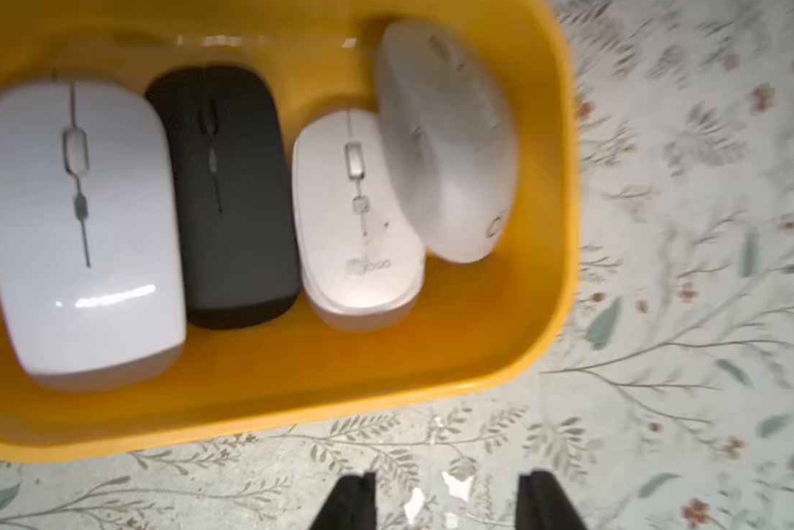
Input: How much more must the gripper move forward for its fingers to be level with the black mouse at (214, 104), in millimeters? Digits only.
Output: 144
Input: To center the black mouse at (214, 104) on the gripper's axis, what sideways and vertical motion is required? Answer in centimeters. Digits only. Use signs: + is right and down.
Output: -9.5, -3.5
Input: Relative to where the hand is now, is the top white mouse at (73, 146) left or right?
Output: left
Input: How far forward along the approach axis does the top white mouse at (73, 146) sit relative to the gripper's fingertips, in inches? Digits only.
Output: 4.1
